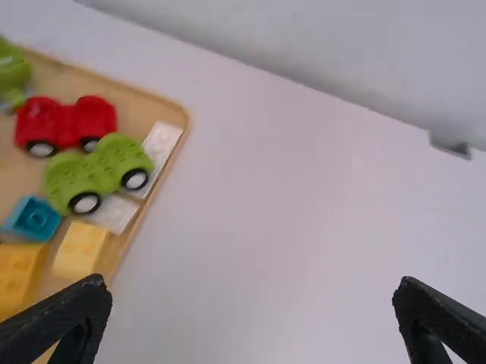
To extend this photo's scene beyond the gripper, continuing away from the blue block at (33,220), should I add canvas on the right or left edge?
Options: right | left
right

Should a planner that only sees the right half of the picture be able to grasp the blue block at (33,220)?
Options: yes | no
no

